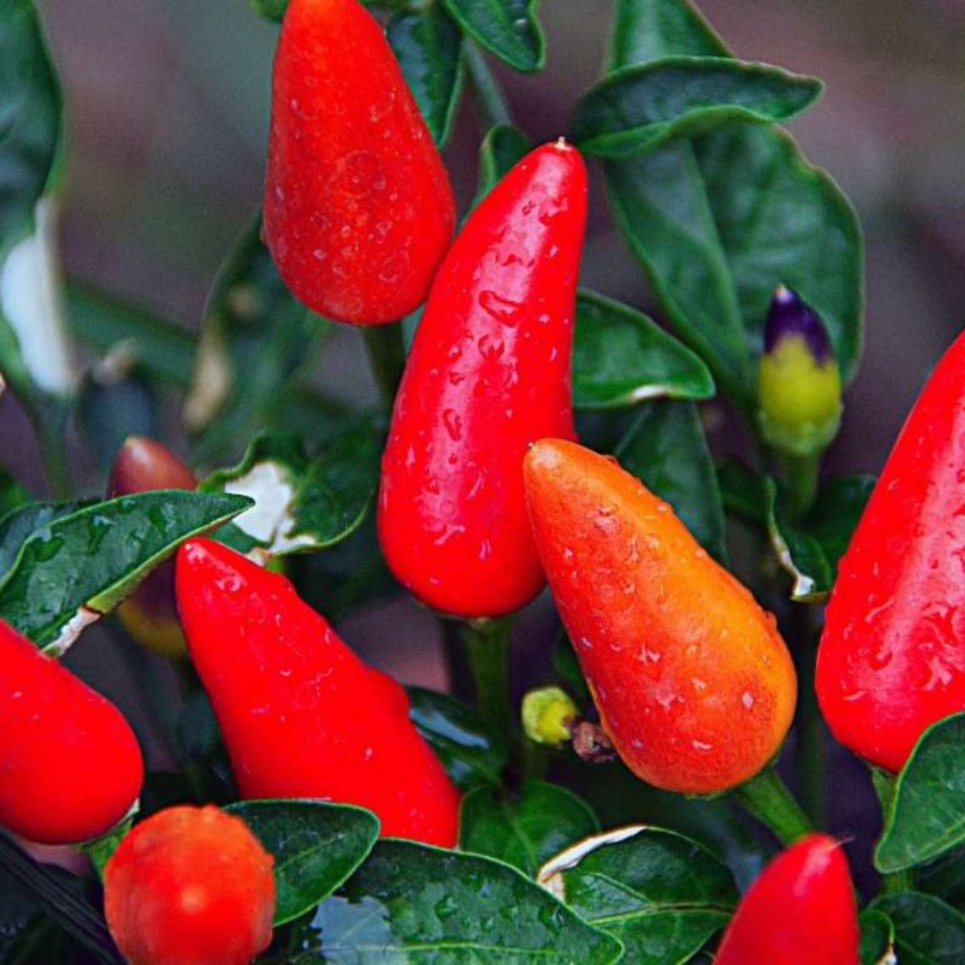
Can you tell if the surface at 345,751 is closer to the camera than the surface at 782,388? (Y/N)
Y
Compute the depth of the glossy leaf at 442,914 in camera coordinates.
approximately 21.0 cm
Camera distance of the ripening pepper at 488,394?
approximately 21.3 cm
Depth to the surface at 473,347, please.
approximately 21.3 cm
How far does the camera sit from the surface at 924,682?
approximately 20.4 cm
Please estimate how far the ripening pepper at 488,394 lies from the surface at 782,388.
approximately 4.5 cm
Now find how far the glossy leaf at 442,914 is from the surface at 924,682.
approximately 4.2 cm
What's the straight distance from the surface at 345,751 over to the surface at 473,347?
approximately 3.4 cm
